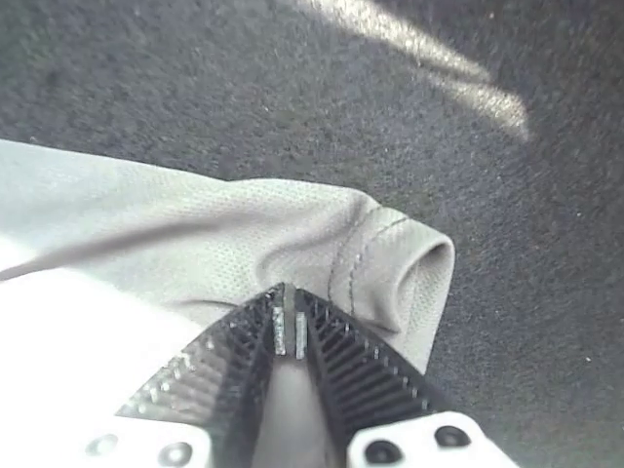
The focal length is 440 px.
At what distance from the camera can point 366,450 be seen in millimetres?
73

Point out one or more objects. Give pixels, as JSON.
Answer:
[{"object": "rolled sleeve hem", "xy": [409, 277]}]

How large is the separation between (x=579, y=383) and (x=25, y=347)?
7.30 inches

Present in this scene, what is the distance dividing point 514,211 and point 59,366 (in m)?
0.15

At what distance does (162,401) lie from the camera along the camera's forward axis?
3.37 inches

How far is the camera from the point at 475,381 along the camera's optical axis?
154 mm

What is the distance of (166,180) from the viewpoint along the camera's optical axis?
130 millimetres

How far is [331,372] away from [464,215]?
2.89 inches

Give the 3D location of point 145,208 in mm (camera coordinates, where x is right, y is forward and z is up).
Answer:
(-47, 129, 6)

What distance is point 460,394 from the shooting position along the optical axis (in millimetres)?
155

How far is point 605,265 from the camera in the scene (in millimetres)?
145

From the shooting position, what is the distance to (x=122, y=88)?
0.445 ft

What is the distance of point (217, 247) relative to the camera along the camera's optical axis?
133mm

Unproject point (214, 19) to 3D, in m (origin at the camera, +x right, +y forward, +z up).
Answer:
(-0.027, 0.131, 0.061)

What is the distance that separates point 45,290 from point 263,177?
0.247 feet
